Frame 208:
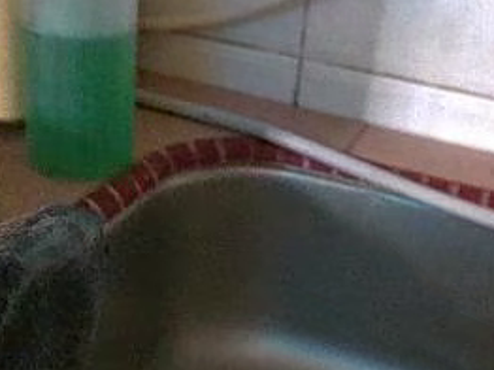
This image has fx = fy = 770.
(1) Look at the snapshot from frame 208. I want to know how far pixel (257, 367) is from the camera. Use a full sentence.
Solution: Pixel (257, 367) is at a depth of 52.1 cm.
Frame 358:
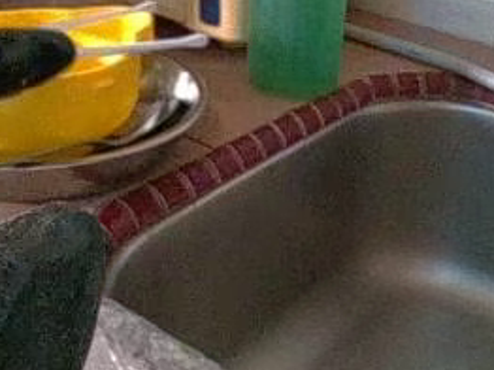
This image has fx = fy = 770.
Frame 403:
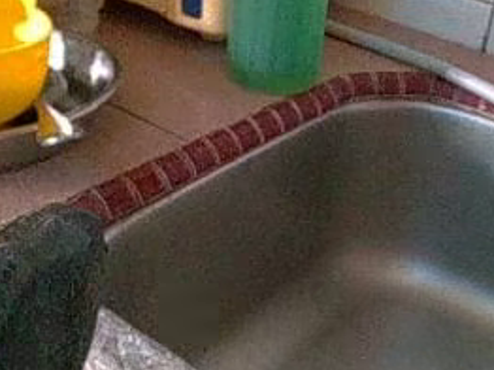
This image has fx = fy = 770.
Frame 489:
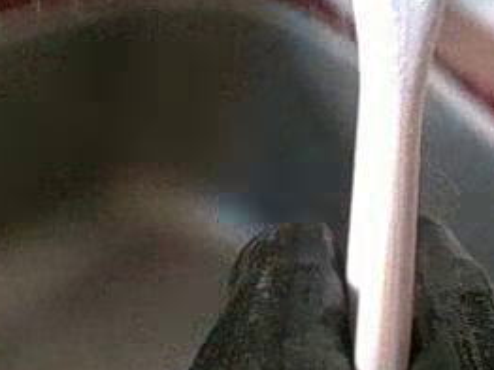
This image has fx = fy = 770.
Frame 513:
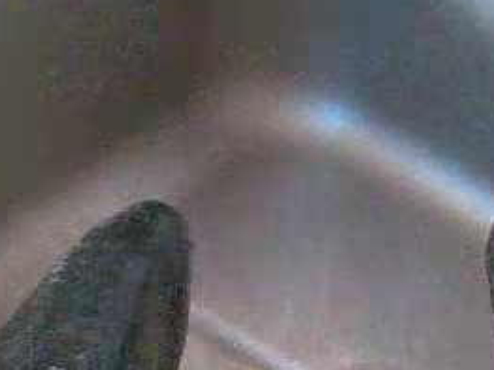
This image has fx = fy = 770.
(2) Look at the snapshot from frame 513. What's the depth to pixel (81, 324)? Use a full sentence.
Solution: The distance from the camera to pixel (81, 324) is 7.0 cm.
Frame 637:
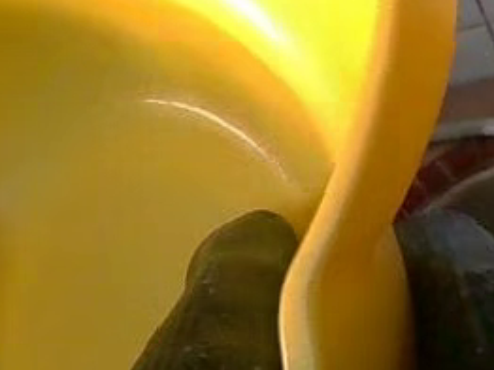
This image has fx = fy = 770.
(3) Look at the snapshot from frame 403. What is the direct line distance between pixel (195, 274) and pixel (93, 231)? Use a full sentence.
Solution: In the real scene, pixel (195, 274) and pixel (93, 231) are separated by 32.8 cm, point to point.
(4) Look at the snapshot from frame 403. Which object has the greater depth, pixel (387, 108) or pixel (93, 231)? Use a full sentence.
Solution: Checking pixel (387, 108) against pixel (93, 231), the farther from the camera turns out to be pixel (387, 108).
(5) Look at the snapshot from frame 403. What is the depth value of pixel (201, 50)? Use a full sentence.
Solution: Pixel (201, 50) lies at roughly 52.0 cm from the camera.
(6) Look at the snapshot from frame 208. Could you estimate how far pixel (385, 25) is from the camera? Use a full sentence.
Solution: The camera's distance to pixel (385, 25) comes out to 51.9 cm.
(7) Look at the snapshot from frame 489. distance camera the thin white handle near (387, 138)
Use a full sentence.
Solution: Relative to the camera, the thin white handle near (387, 138) sits at a depth of 7.7 cm.
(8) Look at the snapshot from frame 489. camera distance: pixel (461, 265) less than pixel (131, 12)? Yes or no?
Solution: Yes
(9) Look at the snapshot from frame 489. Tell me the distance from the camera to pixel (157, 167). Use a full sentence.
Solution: Seen from the camera, pixel (157, 167) lies at a depth of 41.9 cm.
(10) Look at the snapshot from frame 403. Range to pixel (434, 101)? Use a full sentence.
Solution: Pixel (434, 101) appears at a camera distance of 50.7 cm.
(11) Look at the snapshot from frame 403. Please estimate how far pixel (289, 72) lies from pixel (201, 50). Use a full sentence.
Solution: Taking depth into account, pixel (289, 72) and pixel (201, 50) are 8.1 cm apart.
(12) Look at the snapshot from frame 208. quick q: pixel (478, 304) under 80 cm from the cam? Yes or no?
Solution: Yes
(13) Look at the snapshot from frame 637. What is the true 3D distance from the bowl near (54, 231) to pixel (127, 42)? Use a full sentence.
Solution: The distance separating the bowl near (54, 231) and pixel (127, 42) is roughly 4.3 cm.
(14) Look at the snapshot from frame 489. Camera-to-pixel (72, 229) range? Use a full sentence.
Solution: The distance from the camera to pixel (72, 229) is 40.5 cm.
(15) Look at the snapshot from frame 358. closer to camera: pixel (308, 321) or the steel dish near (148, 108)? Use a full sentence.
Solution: Between pixel (308, 321) and the steel dish near (148, 108), the one more in the foreground is the steel dish near (148, 108).
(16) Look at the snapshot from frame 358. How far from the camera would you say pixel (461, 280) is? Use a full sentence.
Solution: Pixel (461, 280) is at a depth of 54.0 cm.
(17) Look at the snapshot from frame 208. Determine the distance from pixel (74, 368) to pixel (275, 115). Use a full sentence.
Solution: The direct distance between pixel (74, 368) and pixel (275, 115) works out to 46.0 cm.
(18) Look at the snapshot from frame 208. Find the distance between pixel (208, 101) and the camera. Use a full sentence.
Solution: Pixel (208, 101) lies at roughly 55.7 cm from the camera.
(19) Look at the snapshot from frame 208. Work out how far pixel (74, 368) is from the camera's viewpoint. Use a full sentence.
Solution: The camera is separated from pixel (74, 368) by 9.1 cm.
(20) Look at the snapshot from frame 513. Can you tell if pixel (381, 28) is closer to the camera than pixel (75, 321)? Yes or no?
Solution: No
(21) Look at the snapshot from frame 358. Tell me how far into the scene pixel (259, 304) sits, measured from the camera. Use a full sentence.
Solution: Seen from the camera, pixel (259, 304) lies at a depth of 46.4 cm.
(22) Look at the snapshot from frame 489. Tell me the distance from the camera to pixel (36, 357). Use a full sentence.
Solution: Looking through the camera, pixel (36, 357) is about 36.5 cm away.
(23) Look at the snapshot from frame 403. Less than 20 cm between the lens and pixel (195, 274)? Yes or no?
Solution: No
